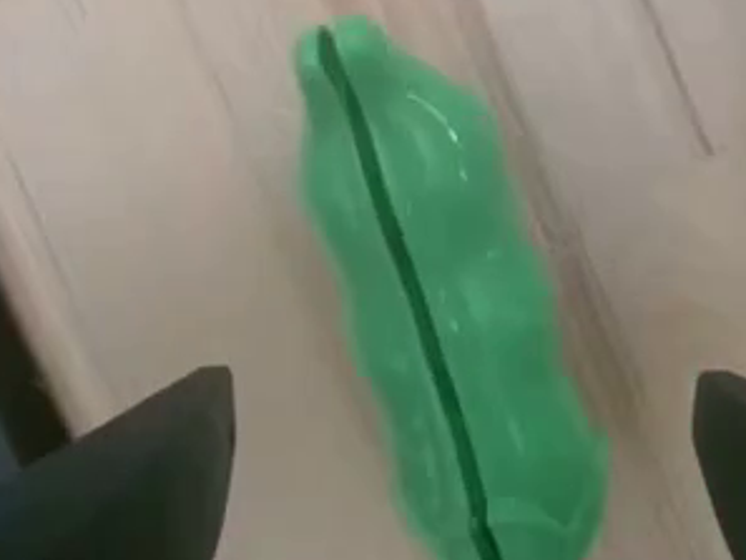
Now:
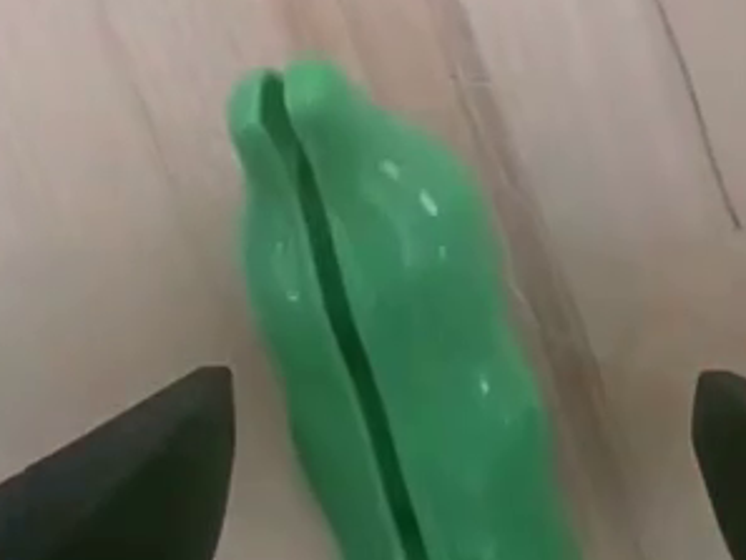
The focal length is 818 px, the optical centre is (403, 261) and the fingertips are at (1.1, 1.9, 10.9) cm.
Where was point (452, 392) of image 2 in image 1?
[477, 286]
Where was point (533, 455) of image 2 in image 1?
[545, 339]
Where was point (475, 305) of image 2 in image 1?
[493, 218]
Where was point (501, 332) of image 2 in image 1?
[515, 240]
